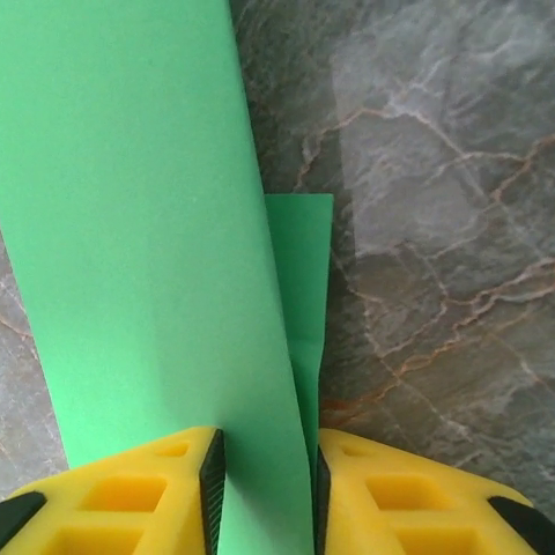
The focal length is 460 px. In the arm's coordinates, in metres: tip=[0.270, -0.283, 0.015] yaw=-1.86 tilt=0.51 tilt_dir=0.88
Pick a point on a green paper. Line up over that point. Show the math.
Green paper: at (106, 110)
Going straight down, the gripper lands at: (264, 446)
Offset right in the image ≈ -0.030 m
Offset up in the image ≈ 0.067 m
Image right, in the arm's axes = (cos(yaw), sin(yaw)) = (cos(-1.86), sin(-1.86)) = (-0.285, -0.958)
Image up, in the arm's axes = (-sin(yaw), cos(yaw)) = (0.958, -0.285)
Move = offset right × image right + offset up × image up = -0.030 × (-0.285, -0.958) + 0.067 × (0.958, -0.285) = (0.073, 0.010) m
Goal = tip + move = (0.270, -0.283) + (0.073, 0.010) = (0.343, -0.273) m
Distance to move = √(0.073² + 0.010²) = 0.074 m
Lined up before moving (within 0.02 m)? 0.074 ≥ 0.02, so no
